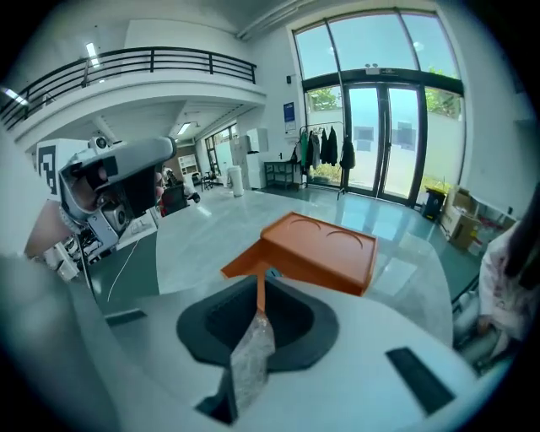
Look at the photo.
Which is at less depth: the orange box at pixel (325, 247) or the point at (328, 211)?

orange box at pixel (325, 247)

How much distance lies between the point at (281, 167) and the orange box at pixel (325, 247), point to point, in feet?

10.6

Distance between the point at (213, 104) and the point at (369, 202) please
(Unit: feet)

14.3

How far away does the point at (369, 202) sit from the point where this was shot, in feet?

7.0

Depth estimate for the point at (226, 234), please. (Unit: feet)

1.5

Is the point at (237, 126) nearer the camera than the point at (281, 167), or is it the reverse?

point at (281, 167)

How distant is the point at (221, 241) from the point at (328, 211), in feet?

1.4

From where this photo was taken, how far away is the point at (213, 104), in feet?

8.3

